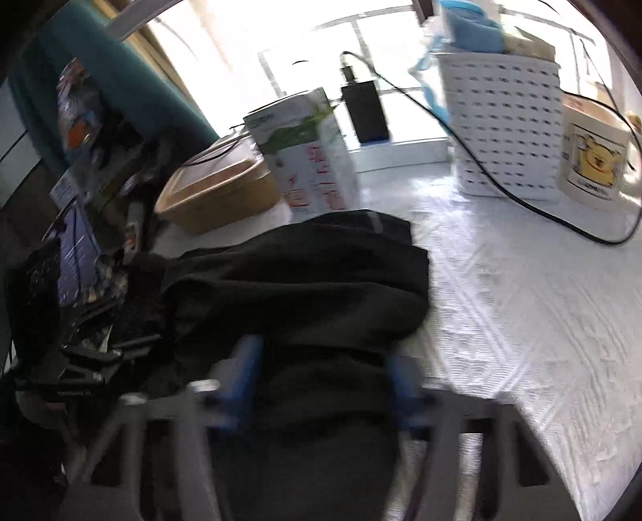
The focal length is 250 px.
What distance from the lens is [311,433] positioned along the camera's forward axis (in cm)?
8.9

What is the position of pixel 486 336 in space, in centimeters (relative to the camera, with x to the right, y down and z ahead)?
(8.3, 3.1, 9.9)

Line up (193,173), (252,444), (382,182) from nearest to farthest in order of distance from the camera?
(252,444)
(382,182)
(193,173)

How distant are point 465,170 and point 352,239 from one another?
114mm

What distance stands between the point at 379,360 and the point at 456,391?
0.04m

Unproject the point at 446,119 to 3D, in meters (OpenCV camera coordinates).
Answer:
(0.092, -0.111, 0.135)

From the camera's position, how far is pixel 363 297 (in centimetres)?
11.2

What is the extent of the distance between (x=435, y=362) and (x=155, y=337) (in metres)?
0.18

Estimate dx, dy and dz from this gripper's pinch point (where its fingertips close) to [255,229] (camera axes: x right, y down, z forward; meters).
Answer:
(-0.066, -0.082, 0.113)

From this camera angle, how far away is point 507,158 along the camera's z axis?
0.12m

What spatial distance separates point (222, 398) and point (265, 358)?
0.04 metres

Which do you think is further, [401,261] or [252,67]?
[252,67]

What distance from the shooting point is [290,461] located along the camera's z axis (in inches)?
3.26

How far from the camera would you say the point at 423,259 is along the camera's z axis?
0.13 m

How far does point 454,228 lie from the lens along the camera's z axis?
0.493ft

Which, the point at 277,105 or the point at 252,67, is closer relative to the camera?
the point at 277,105

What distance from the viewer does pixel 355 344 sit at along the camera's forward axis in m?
0.10

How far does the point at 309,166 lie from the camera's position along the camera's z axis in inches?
7.18

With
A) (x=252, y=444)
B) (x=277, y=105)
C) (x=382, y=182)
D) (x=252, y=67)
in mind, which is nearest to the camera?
(x=252, y=444)

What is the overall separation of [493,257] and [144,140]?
51.5 cm

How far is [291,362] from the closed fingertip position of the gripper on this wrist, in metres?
0.03

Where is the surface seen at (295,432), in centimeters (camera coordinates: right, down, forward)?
(-1.0, 6.8, 9.0)

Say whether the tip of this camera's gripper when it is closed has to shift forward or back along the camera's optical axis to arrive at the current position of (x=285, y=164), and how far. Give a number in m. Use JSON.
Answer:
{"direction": "forward", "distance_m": 0.059}

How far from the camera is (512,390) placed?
7.7 cm

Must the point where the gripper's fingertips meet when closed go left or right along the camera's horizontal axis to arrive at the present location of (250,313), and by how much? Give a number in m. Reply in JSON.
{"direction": "left", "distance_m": 0.035}

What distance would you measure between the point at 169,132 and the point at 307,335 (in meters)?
0.38
